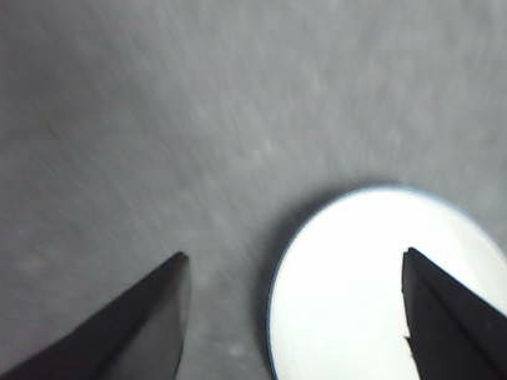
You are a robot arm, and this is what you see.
What is the two-direction offset between the gripper axis and the white plate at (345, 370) (metres)? Round it. Answer in JSON. Positive means left and up.
Answer: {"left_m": -0.03, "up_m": -0.22}
What's the z-distance of the white plate from the camera (metres)? Round it. Answer in JSON.
Answer: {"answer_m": 0.39}
